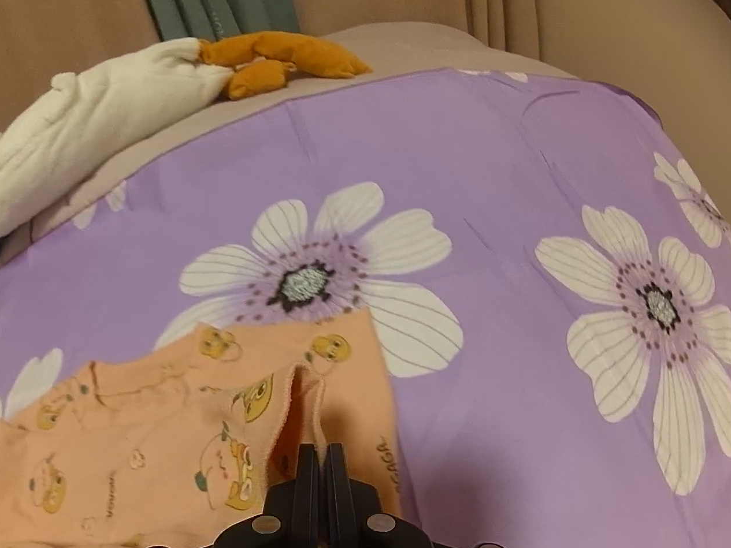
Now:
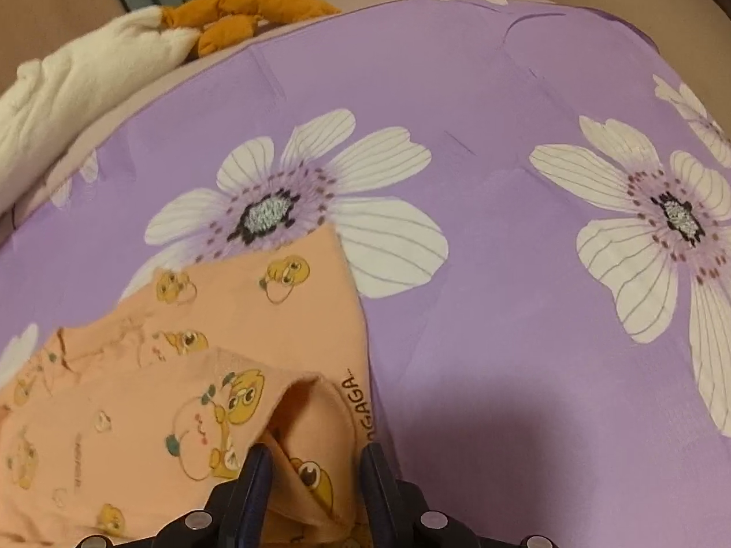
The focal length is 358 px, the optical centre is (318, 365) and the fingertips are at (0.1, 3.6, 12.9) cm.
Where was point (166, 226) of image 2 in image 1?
[203, 277]
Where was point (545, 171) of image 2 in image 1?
[548, 265]
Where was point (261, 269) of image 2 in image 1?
[306, 342]
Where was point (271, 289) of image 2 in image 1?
[317, 362]
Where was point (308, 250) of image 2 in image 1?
[348, 331]
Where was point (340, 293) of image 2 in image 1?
[377, 374]
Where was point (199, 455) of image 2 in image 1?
[243, 500]
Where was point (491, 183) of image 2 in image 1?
[501, 276]
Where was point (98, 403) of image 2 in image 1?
[135, 443]
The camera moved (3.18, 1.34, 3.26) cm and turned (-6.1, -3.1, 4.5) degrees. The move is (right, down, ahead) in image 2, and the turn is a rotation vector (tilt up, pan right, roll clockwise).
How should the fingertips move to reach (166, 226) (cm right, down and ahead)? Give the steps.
Same point in image 1: (203, 277)
Lens distortion: too large to triangulate
Depth by eye: about 25.6 cm
Right of the camera: about -12.4 cm
Down from the camera: about -11.3 cm
From the fingertips = (right, down, depth) - fingertips = (-12.4, -11.3, 25.6) - (0.1, 3.6, 12.9) = (-12.5, -14.9, 12.7) cm
Would closing now pinch that exact spot? no
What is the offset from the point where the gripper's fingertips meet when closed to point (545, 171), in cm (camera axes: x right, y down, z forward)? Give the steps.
Same point in image 1: (548, 265)
Lens distortion: too large to triangulate
Depth by eye: about 17.3 cm
Right of the camera: about 14.8 cm
Down from the camera: about -12.7 cm
From the fingertips = (right, down, depth) - fingertips = (14.8, -12.7, 17.3) - (0.1, 3.6, 12.9) = (14.7, -16.3, 4.4) cm
Would closing now pinch that exact spot? no
